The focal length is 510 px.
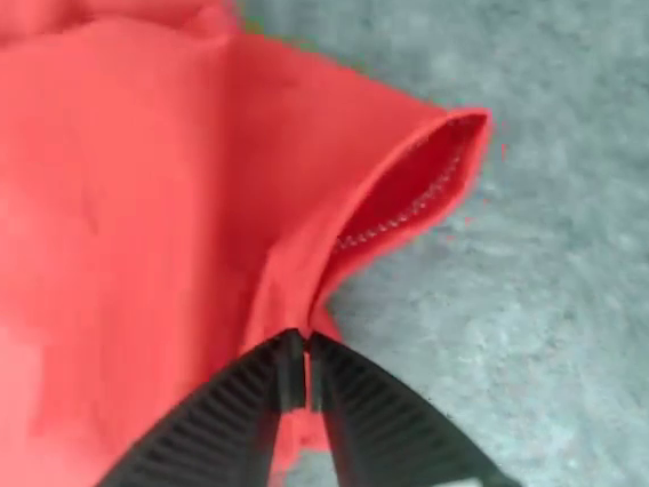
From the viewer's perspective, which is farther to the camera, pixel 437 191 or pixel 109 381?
pixel 109 381

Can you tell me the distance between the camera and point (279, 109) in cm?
13.2

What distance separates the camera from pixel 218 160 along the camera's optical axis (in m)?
0.134

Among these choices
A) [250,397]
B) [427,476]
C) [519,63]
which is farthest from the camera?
[519,63]

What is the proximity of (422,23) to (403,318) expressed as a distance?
8.0 cm

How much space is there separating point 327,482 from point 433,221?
94mm

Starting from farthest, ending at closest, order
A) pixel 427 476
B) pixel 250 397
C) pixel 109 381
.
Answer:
pixel 109 381 > pixel 250 397 > pixel 427 476

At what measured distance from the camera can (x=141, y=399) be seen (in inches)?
6.03

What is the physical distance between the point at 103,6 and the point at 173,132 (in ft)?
0.114

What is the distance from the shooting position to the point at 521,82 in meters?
0.132

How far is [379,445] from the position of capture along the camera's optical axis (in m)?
0.089

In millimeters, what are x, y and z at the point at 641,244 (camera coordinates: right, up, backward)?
(83, 0, -134)

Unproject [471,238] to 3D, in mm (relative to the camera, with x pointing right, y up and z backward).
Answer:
(41, 1, -143)

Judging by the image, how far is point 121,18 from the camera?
0.126m

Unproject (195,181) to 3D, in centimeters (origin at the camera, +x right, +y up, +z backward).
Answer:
(-3.3, 1.6, -13.3)

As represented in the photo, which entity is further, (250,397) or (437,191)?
(437,191)

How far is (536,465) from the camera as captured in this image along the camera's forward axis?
0.156m

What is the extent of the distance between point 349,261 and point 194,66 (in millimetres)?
61

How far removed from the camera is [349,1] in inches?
5.30

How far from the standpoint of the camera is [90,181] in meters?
0.136

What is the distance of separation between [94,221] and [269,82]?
5.9 centimetres

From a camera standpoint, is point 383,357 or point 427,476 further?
point 383,357

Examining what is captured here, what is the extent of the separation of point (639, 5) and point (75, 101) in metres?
0.139
